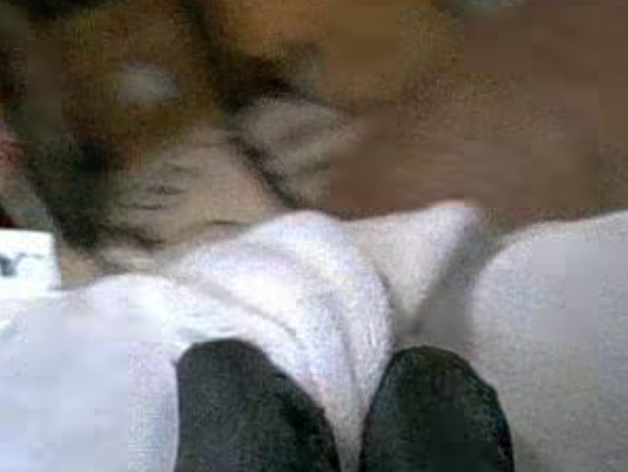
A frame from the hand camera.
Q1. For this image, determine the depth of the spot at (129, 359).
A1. 0.103 metres

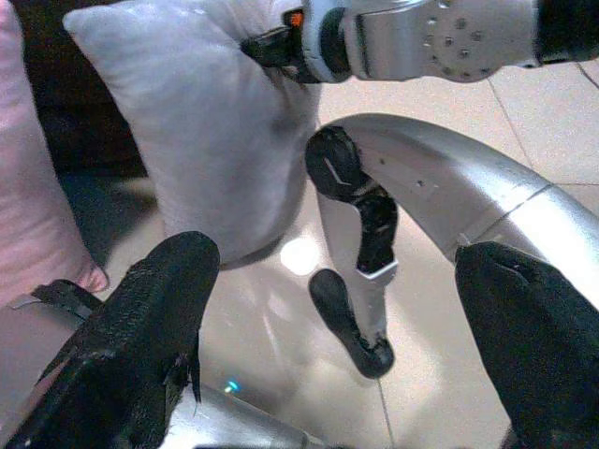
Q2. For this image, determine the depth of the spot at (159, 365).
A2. 0.067 metres

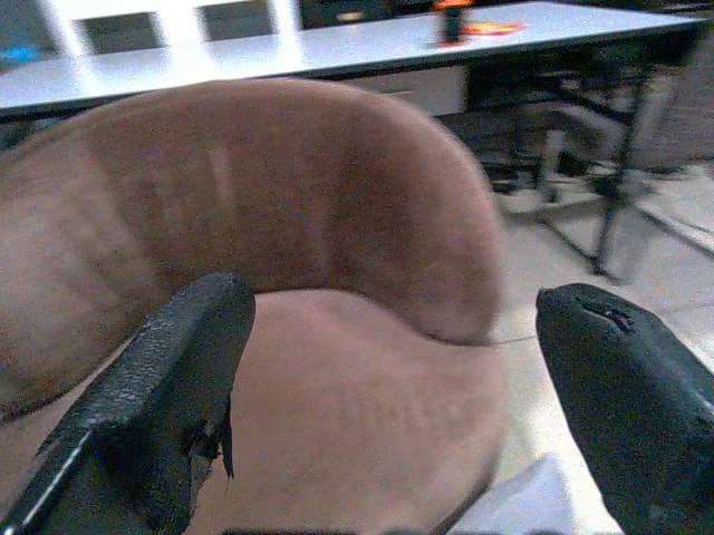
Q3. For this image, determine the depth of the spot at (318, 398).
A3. 0.587 metres

